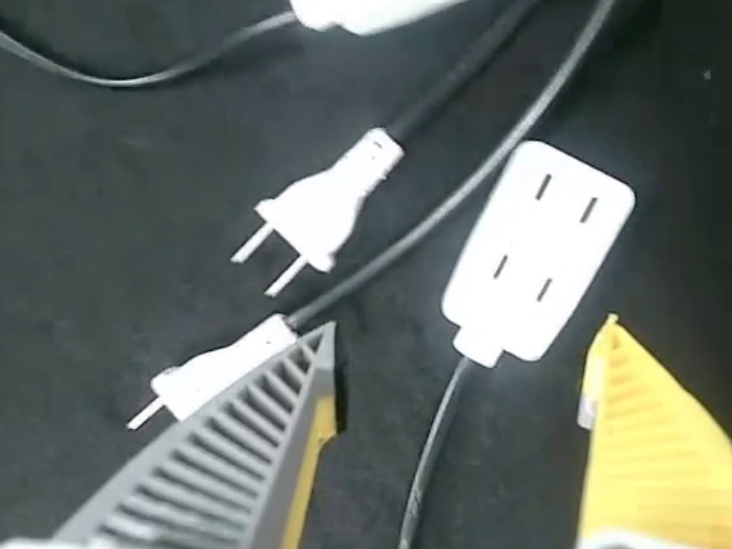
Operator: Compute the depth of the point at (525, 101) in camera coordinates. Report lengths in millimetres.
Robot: 175 mm
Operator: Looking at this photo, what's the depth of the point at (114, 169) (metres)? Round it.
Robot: 0.19 m
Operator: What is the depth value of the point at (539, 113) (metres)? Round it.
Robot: 0.17 m
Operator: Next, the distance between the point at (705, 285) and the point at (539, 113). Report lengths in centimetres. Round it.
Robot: 6 cm
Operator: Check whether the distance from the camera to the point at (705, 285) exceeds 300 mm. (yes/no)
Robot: No
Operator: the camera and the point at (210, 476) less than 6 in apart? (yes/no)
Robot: Yes
